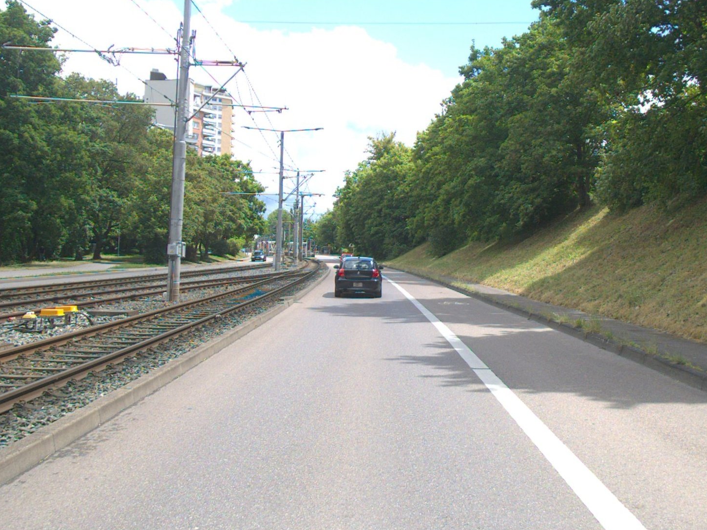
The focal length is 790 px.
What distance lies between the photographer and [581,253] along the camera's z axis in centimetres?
3057

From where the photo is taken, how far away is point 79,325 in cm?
1655

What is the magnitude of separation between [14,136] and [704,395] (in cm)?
5313

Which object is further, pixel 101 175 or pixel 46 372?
pixel 101 175

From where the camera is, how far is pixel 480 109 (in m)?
50.7

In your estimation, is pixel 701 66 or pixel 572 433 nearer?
pixel 572 433

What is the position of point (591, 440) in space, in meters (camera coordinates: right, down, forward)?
(2.01, 1.42, 6.59)

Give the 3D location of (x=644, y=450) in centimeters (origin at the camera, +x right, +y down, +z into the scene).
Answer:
(232, 141, 617)

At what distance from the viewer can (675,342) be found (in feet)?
40.6

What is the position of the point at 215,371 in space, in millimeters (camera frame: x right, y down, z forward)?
(-1779, 1319, 10327)

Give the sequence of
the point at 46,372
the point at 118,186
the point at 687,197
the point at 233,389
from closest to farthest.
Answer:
1. the point at 233,389
2. the point at 46,372
3. the point at 687,197
4. the point at 118,186

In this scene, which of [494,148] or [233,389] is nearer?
[233,389]

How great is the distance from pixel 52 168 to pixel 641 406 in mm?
60621

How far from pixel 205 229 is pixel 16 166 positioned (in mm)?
22652

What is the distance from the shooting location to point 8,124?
54000 mm

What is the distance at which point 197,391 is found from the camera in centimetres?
888

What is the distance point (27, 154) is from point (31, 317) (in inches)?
1540

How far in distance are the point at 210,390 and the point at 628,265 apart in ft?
54.0

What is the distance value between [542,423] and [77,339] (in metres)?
9.29

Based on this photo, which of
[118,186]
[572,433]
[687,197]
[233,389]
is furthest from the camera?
[118,186]

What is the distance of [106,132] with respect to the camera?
76981 millimetres

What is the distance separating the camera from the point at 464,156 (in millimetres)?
53733

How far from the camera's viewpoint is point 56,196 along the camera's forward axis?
186 feet
